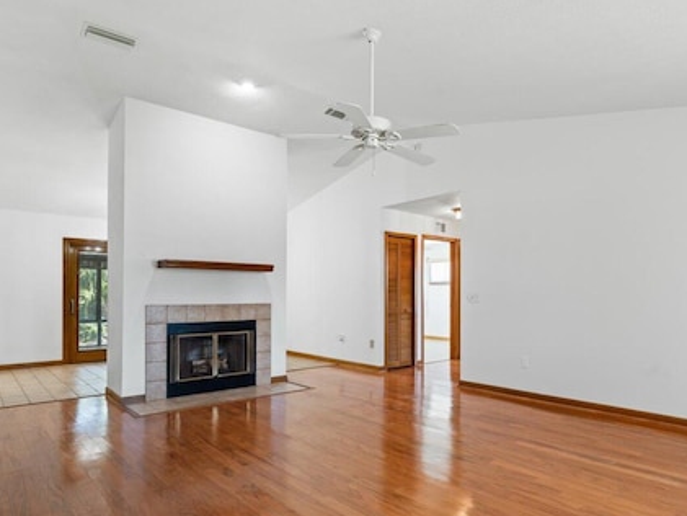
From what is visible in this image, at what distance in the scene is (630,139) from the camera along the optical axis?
4.39 m

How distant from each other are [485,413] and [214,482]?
262 centimetres

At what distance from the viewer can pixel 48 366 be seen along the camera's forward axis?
7.98 metres

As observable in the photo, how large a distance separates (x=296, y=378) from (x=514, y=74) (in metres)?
4.57

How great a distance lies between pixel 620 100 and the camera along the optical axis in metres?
4.14

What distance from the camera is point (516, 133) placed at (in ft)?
17.5

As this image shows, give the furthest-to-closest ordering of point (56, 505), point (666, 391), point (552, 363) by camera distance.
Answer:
1. point (552, 363)
2. point (666, 391)
3. point (56, 505)

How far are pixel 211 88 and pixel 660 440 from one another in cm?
517

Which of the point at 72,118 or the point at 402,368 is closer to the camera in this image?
the point at 72,118

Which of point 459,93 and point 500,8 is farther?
point 459,93

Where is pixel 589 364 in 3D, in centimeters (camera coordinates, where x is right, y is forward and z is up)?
(253, 457, -109)

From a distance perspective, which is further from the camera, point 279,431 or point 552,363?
point 552,363

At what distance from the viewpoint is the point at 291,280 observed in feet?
29.5

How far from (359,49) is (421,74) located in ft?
2.03

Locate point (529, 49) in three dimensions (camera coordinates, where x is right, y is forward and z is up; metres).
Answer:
(1.36, 3.46, 1.51)

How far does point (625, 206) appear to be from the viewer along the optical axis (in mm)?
4399

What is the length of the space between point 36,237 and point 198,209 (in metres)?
3.92

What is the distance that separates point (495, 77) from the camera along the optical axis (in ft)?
13.2

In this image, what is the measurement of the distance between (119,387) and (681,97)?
233 inches

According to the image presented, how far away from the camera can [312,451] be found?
11.6 feet

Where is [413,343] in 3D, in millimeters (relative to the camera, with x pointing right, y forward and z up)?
(1144, 7581, -1382)

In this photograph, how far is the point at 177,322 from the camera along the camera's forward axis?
550 centimetres

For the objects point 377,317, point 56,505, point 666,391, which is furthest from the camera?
point 377,317
